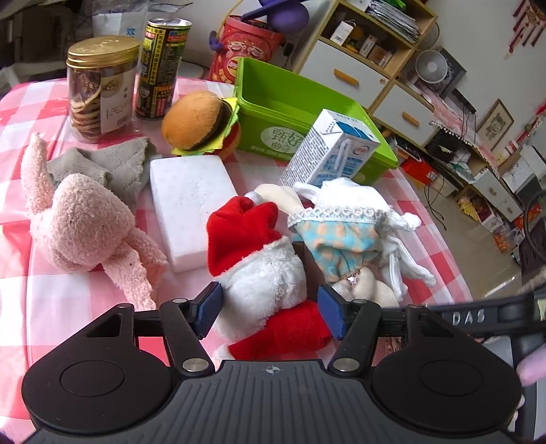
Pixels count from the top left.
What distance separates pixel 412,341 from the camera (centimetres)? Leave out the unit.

6.6

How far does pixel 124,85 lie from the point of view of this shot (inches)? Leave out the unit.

8.0

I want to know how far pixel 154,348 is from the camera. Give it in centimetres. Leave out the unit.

15.3

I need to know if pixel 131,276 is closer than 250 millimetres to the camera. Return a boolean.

True

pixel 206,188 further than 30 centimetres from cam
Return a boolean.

False

